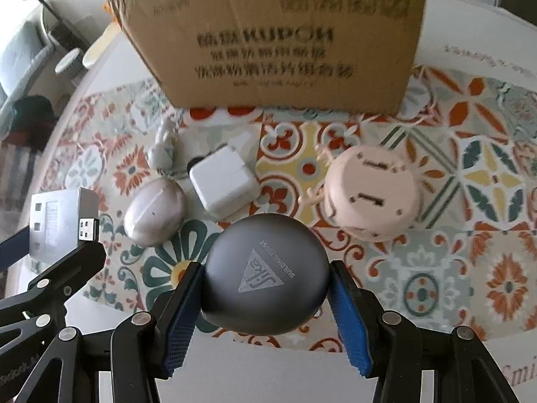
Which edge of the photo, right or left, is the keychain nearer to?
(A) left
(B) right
(A) left
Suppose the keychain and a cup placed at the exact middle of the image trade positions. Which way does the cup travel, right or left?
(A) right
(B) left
(B) left
